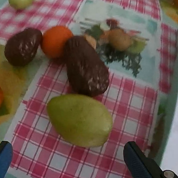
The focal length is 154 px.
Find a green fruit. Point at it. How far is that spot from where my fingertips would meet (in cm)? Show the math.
Where the fingertips would meet: pixel (68, 143), depth ≈ 12.9 cm
Green fruit: pixel (80, 119), depth ≈ 10.3 cm
Ahead = object depth − fingertip depth = 10.3 − 12.9 = -2.6 cm
Right of the fingertips ≈ 0.8 cm
Down from the fingertips ≈ -2.4 cm
Distance = √(ahead² + right² + down²) = √((-2.6)² + 0.8² + (-2.4)²) = 3.6 cm
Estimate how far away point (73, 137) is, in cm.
10.6
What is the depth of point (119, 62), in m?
0.157
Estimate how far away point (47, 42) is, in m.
0.135
